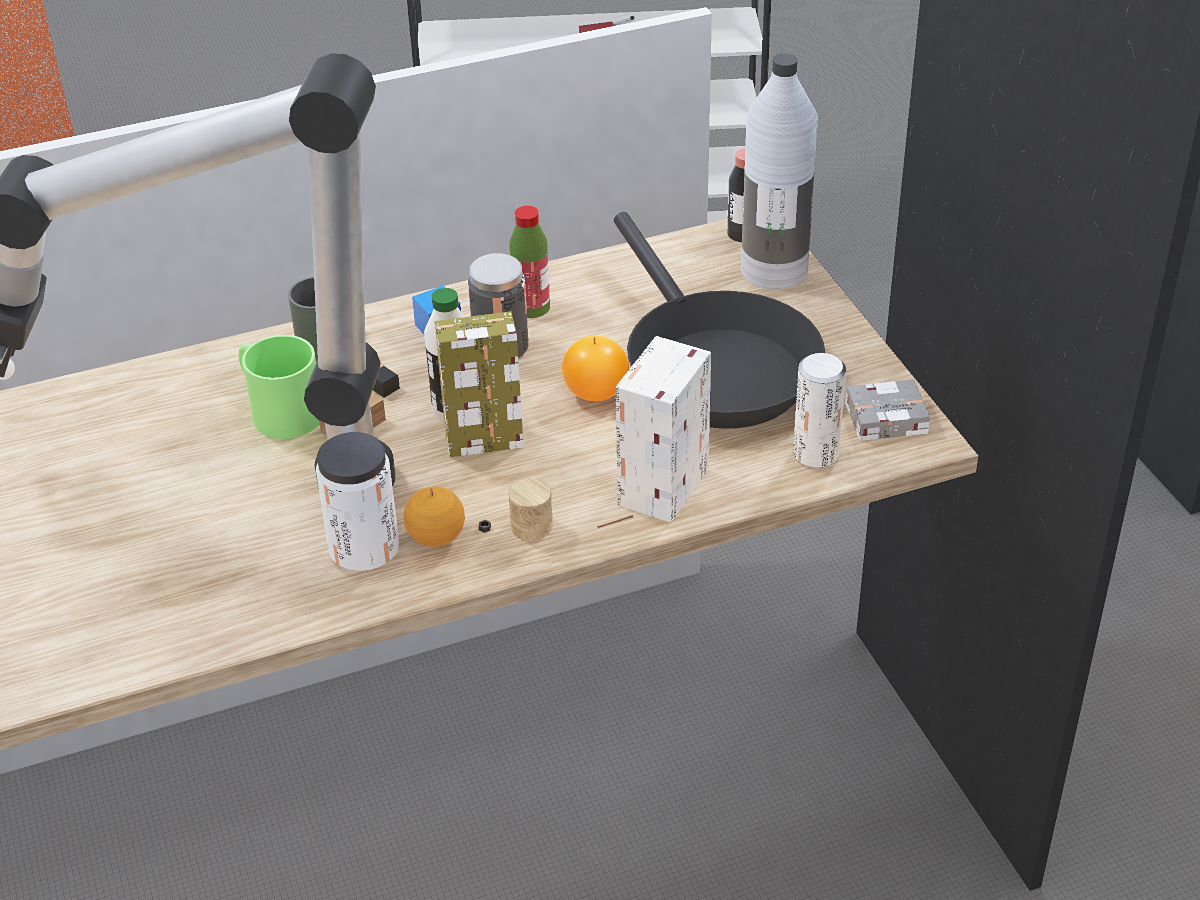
Input: Checking: how far is point (x=266, y=403) from my camera right now? A rough figure will do.
Output: 2.2 m
Input: Could you estimate how far the bottle at (x=779, y=180) is from the camera? A rough figure will do.
Output: 2.3 m
Input: Distance from the box at (x=480, y=383) to point (x=934, y=397)? A rough figure will do.
Output: 0.9 m
Input: Would you say the box at (x=480, y=383) lies more than 4 m from where the camera is?
Output: No
Input: Depth check: is point (x=934, y=397) in front of point (x=880, y=34) from the camera's point of view?
Output: Yes
Input: how far between point (x=23, y=295) and the bottle at (x=779, y=180)
A rough figure will do.
Output: 0.9 m
Input: I want the one farther from the camera, point (x=783, y=874) or point (x=23, y=295).
Output: Point (x=783, y=874)
